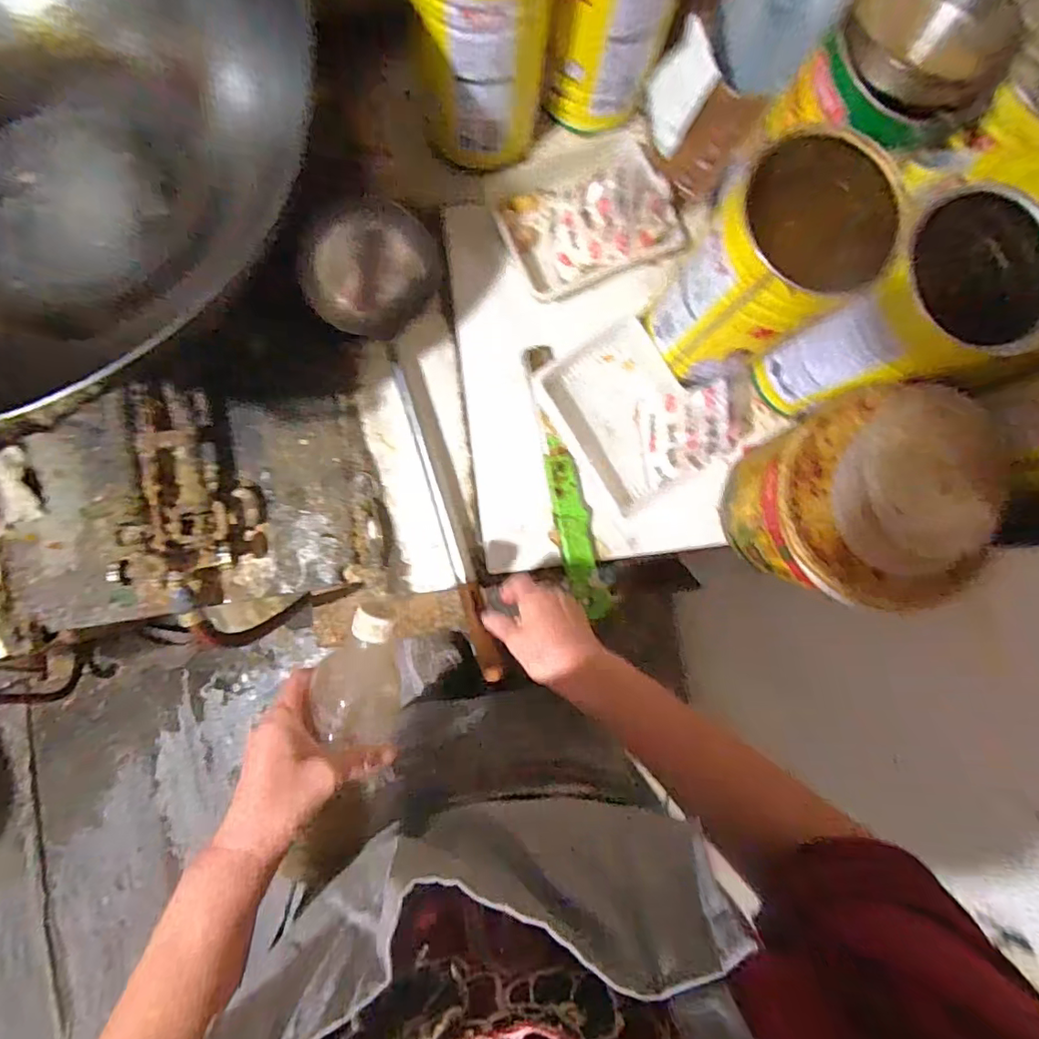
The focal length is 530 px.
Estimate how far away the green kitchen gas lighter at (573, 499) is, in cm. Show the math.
Opposite edges: (528, 350), (597, 620)
Physical size ≈ 30.4 cm
Apparent size = sqrt((597 - 528)^2 + (620 - 350)^2) = 279 px
Depth = focal length * physical size / apparent size = 530 * 30.4 / 279 = 57.7 cm
